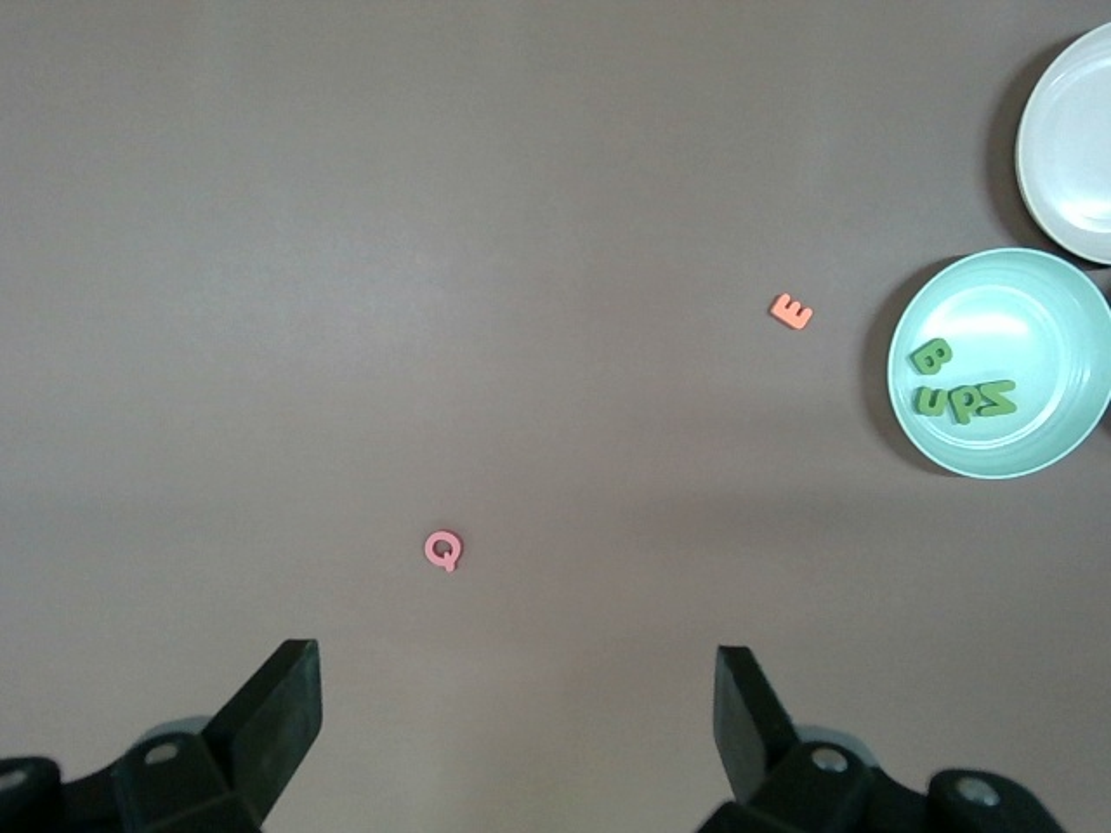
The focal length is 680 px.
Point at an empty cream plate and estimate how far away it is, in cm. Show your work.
Position in the image: (1075, 139)
Edges: (1062, 51), (1062, 247)
Apparent size = 247 − 51 = 196 px
Real size ≈ 15.7 cm
Depth = focal length × real size / apparent size = 680 × 15.7 / 196 = 54.5 cm
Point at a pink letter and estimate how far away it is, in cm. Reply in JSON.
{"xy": [443, 552], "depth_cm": 62.3}
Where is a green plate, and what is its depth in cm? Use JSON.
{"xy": [1023, 328], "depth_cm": 59.1}
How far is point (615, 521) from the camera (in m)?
0.621
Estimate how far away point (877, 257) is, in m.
0.590
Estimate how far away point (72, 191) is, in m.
0.587
